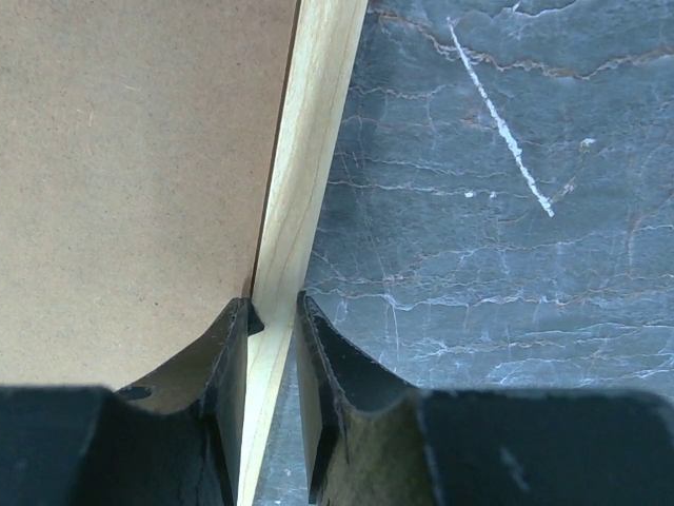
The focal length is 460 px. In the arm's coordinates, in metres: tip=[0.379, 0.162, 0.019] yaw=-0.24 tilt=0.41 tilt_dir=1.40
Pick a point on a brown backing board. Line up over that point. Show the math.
Brown backing board: pixel (54, 127)
Where the gripper would land: (272, 294)
Error right in the picture ≈ -0.063 m
Error up in the picture ≈ 0.056 m
Picture right, in the arm's axes = (cos(yaw), sin(yaw)) = (cos(-0.24), sin(-0.24)) = (0.971, -0.238)
Picture up, in the arm's axes = (-sin(yaw), cos(yaw)) = (0.238, 0.971)
Move = error right × picture right + error up × picture up = -0.063 × (0.971, -0.238) + 0.056 × (0.238, 0.971) = (-0.048, 0.069) m
Target = tip + move = (0.379, 0.162) + (-0.048, 0.069) = (0.331, 0.231) m
Distance to move = √((-0.048)² + 0.069²) = 0.084 m
Already lined up (within 0.02 m)? 0.084 ≥ 0.02, so no
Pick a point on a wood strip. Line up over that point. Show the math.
Wood strip: pixel (317, 71)
Where the gripper would land: (272, 294)
Error right in the picture ≈ 0.012 m
Error up in the picture ≈ 0.071 m
Picture right, in the arm's axes = (cos(yaw), sin(yaw)) = (cos(-0.24), sin(-0.24)) = (0.971, -0.238)
Picture up, in the arm's axes = (-sin(yaw), cos(yaw)) = (0.238, 0.971)
Move = error right × picture right + error up × picture up = 0.012 × (0.971, -0.238) + 0.071 × (0.238, 0.971) = (0.029, 0.066) m
Target = tip + move = (0.379, 0.162) + (0.029, 0.066) = (0.408, 0.228) m
Distance to move = √(0.029² + 0.066²) = 0.072 m
Already lined up (within 0.02 m)? 0.072 ≥ 0.02, so no
